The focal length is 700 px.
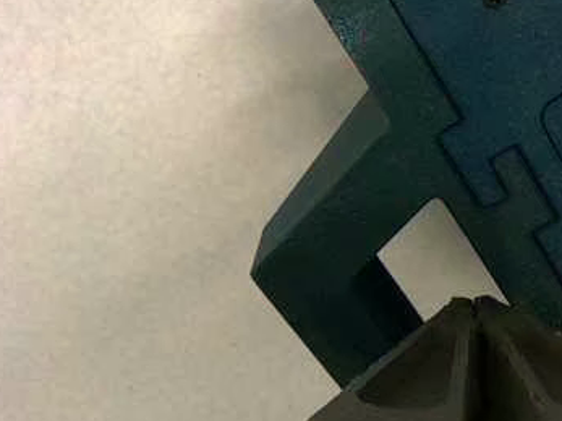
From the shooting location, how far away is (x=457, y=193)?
12.5 cm

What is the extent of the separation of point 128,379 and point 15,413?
0.041 meters

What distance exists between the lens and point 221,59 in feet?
0.690

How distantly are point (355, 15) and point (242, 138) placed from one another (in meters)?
0.106

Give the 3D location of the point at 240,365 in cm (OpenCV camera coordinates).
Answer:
(-1.2, 5.3, 24.9)

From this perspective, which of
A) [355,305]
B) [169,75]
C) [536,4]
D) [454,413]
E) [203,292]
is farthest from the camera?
[203,292]

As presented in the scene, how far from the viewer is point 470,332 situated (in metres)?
0.112

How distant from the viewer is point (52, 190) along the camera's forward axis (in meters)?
0.231

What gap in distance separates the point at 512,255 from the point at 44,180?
6.01 inches

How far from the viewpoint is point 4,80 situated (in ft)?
0.719

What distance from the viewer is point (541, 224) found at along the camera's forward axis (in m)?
0.126

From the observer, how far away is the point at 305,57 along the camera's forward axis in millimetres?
207

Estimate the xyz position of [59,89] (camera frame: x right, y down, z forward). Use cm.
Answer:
(-6.2, -3.5, 21.9)

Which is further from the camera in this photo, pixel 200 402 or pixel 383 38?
pixel 200 402

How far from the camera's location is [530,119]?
0.118 m

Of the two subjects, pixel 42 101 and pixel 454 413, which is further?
pixel 42 101

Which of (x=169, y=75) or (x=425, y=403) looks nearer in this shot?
(x=425, y=403)

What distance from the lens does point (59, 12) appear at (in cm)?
21.0

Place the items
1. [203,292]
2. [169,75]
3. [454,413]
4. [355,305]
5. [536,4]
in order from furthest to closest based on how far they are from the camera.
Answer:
1. [203,292]
2. [169,75]
3. [355,305]
4. [536,4]
5. [454,413]

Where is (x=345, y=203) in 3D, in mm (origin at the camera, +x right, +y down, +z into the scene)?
(12, -1, 129)

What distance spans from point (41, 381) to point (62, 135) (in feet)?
0.288

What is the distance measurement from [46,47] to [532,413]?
0.175 m
